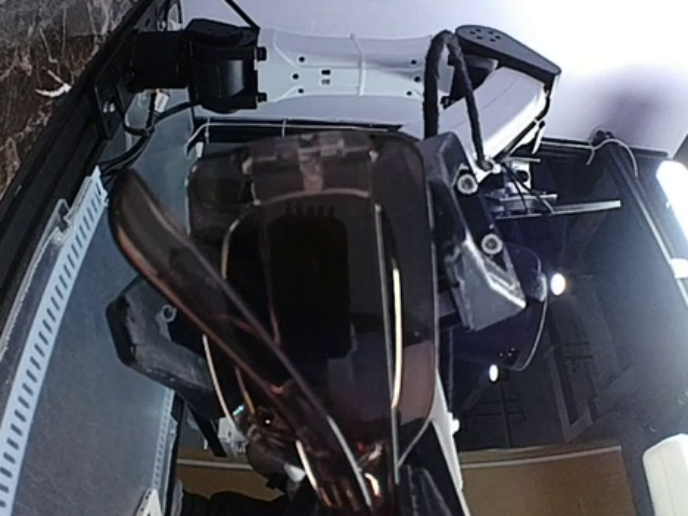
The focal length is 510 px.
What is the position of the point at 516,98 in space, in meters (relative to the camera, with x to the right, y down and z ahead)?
(0.151, -0.138, 0.408)

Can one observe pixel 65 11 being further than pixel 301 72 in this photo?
No

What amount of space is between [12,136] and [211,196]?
0.29 meters

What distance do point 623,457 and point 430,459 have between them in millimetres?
3173

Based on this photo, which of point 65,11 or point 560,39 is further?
point 560,39

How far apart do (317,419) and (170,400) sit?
70.1 cm

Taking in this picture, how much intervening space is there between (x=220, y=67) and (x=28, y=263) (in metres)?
0.25

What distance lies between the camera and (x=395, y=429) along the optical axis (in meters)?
0.09

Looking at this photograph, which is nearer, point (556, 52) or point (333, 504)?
point (333, 504)

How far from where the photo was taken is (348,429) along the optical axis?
8.8cm

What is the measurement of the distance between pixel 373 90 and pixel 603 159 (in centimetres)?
57.2

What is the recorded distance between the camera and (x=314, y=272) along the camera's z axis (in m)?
0.09

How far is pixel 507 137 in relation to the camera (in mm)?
399

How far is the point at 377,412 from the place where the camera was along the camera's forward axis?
8.8cm

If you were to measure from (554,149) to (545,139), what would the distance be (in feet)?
0.10

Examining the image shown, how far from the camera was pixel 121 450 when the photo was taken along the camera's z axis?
50.2 cm

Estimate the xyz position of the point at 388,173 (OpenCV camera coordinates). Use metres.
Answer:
(0.008, -0.015, 0.089)

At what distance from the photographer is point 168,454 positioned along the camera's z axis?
0.69m

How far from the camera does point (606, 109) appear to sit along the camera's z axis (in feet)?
2.56

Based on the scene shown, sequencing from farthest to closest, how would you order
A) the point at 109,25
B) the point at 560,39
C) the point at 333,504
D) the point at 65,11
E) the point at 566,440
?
the point at 566,440, the point at 560,39, the point at 109,25, the point at 65,11, the point at 333,504

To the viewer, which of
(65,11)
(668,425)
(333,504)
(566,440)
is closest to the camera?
(333,504)

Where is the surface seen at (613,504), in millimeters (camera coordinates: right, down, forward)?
(1548, 1463, 2424)

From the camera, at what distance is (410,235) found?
0.09m
